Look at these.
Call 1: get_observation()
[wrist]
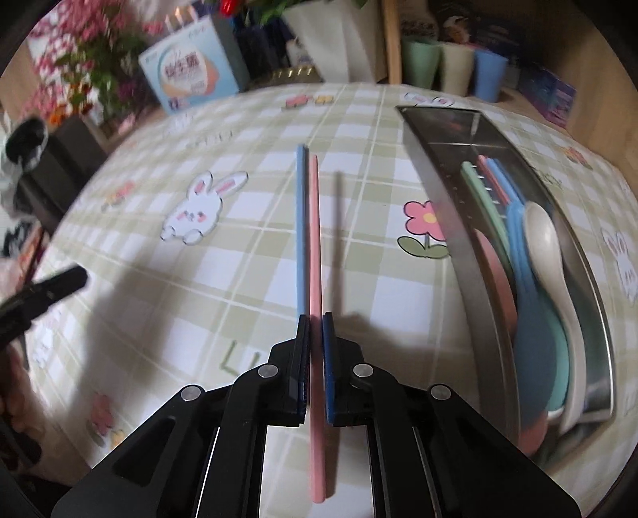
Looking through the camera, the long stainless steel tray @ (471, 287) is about 11.2 cm away.
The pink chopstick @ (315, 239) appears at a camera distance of 15.2 cm.
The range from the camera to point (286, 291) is 15.3 cm.
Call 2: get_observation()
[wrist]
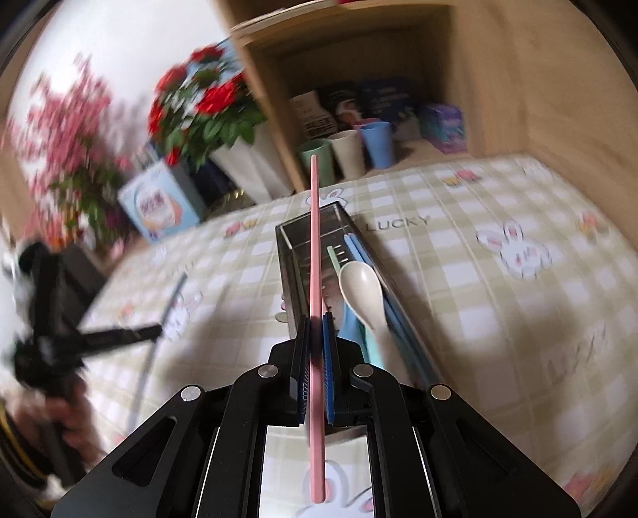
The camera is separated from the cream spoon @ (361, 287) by 22.3 cm.
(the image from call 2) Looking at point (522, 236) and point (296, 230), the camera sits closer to point (522, 236).
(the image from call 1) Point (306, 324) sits 11.2 cm from the camera.
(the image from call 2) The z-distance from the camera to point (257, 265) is 35.8 cm.
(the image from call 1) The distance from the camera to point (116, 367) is 14.3 cm.
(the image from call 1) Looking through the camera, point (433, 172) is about 14.0 cm away.
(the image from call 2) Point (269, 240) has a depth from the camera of 40.2 cm.
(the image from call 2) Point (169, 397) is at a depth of 22.2 cm.
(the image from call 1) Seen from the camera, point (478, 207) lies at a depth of 16.0 cm.
